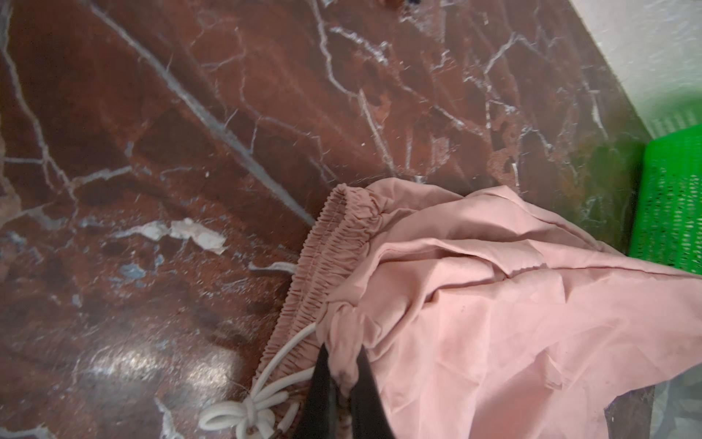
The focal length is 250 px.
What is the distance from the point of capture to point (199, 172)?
15.3 centimetres

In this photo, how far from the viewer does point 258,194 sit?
0.169 m

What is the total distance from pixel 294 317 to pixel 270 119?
0.129 m

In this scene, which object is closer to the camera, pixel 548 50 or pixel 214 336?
pixel 214 336

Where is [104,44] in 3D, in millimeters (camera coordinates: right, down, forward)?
(-134, -88, 134)

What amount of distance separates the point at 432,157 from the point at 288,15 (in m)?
0.163

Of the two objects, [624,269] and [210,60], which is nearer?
[210,60]

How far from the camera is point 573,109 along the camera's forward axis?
366 millimetres

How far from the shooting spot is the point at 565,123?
355 millimetres

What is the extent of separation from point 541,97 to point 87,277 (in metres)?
0.478

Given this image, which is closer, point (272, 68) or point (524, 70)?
point (272, 68)

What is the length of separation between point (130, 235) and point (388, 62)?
22.4 centimetres

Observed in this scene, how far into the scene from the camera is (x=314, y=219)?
186 millimetres

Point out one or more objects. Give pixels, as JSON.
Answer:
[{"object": "green basket", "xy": [672, 197]}, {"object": "shorts", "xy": [494, 304]}, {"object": "white drawstring", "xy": [262, 402]}]

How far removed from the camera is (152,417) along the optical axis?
0.142 metres

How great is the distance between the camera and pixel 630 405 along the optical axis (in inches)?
18.05

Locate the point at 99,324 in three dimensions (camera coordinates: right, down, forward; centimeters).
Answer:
(-13.5, 5.3, 13.2)

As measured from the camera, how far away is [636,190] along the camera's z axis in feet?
1.552
